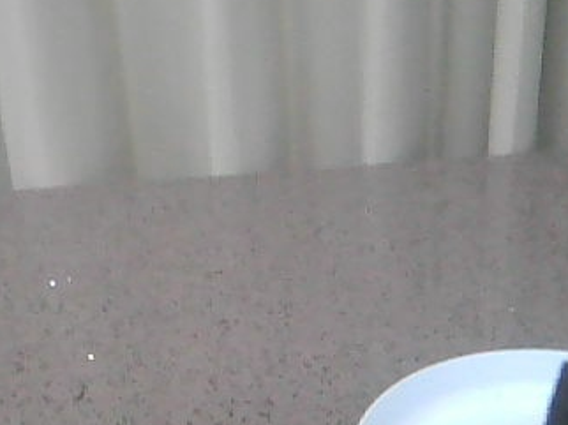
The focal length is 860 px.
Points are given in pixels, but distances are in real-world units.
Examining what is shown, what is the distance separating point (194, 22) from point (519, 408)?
41.0cm

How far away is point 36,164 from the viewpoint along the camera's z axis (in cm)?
73.1

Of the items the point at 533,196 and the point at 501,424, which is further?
the point at 533,196

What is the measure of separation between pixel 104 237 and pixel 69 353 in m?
0.160

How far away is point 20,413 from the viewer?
445mm

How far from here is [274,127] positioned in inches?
29.34

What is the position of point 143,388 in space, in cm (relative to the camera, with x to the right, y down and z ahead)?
(-7.6, 9.5, 46.1)

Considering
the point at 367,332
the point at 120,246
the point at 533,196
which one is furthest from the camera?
the point at 533,196

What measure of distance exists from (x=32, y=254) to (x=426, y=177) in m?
0.320

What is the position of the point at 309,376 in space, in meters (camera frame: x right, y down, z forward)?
(0.014, 0.089, 0.468)

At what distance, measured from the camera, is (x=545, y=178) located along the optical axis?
27.60 inches

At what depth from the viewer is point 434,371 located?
436 mm

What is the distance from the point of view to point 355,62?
28.64 inches

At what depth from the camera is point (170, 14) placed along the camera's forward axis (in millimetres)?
698

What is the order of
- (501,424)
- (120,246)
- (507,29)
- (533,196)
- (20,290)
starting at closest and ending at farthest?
(501,424), (20,290), (120,246), (533,196), (507,29)

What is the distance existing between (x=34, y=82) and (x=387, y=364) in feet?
1.278

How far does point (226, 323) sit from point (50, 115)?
0.291m

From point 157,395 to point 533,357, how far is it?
0.639 ft

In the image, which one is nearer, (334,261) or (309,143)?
(334,261)

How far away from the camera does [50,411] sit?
446mm

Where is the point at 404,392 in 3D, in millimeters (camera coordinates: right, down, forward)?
(59, 88, 423)

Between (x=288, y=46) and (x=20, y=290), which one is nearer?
(x=20, y=290)

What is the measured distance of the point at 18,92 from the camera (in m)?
0.704
